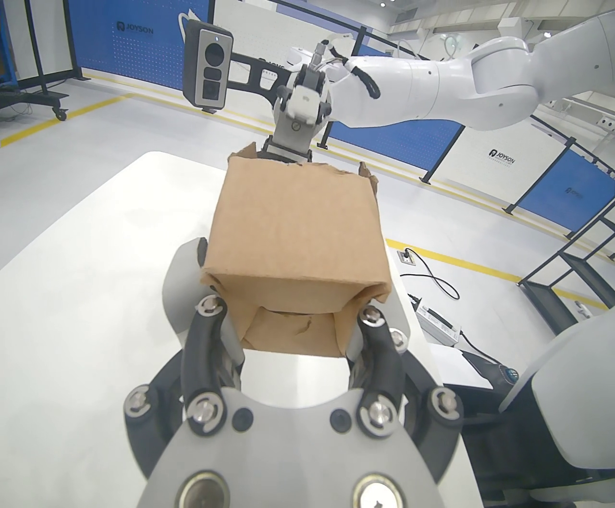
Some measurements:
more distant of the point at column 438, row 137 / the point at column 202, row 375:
The point at column 438, row 137.
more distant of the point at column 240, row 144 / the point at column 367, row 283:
The point at column 240, row 144.
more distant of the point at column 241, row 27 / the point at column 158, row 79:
The point at column 158, row 79.
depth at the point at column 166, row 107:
241 centimeters.
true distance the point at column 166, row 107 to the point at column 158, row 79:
41 centimeters.
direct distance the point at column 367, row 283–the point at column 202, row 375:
6 centimeters.
